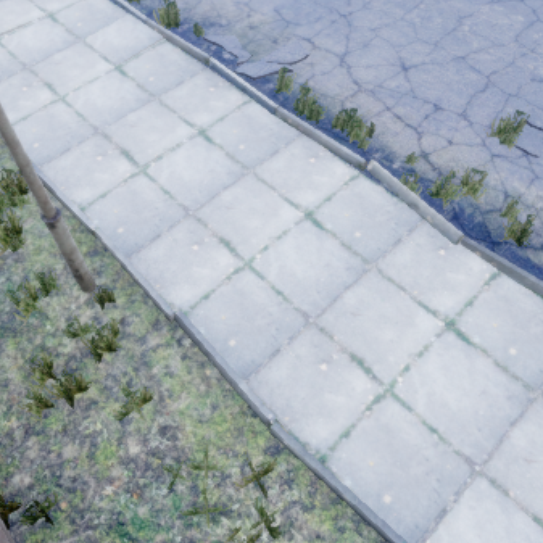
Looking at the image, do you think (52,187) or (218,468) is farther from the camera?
(52,187)

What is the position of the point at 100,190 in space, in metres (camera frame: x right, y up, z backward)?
(-2.20, 1.04, -6.38)

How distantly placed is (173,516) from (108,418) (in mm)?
1086

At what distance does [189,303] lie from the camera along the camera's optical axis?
18.4 ft

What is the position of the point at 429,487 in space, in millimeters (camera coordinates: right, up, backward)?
(1357, -1882, -4756)

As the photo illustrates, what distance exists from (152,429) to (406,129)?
5.05 meters

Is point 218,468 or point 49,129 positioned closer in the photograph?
point 218,468

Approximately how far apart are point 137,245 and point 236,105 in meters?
2.68

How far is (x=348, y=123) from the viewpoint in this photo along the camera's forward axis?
684 centimetres

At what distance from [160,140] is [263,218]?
191 centimetres

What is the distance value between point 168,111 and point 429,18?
4.63m

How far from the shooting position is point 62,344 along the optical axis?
529cm

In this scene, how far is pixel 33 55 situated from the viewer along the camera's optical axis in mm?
7784

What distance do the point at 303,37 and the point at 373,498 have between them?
6.70 metres

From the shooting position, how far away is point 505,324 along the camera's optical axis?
5.62 meters

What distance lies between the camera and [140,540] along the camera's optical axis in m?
4.41

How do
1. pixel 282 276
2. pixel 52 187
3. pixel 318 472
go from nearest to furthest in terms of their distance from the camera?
pixel 318 472 < pixel 282 276 < pixel 52 187

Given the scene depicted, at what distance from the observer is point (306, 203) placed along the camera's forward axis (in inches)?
251

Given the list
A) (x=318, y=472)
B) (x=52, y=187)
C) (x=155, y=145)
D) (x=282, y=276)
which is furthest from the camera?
(x=155, y=145)

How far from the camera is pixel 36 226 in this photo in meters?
6.06

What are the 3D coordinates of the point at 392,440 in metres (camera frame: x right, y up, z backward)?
(1.08, -1.55, -4.94)

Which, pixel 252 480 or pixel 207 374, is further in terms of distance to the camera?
pixel 207 374

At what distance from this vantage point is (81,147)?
22.2 ft
